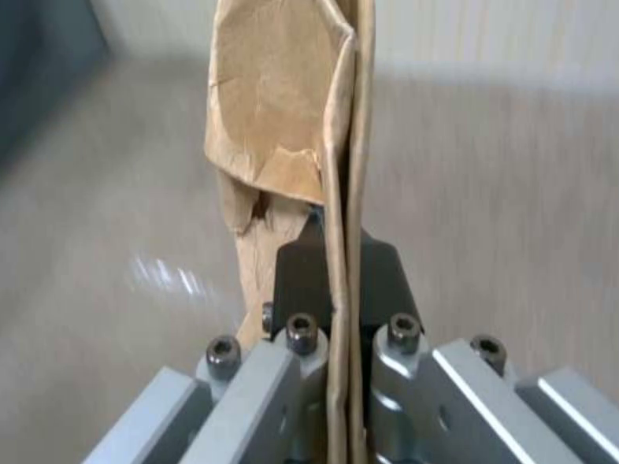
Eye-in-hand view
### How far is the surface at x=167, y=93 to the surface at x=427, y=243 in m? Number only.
0.597

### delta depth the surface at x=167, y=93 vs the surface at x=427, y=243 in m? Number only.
0.319

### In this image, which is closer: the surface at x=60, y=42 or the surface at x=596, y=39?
surface at x=596, y=39

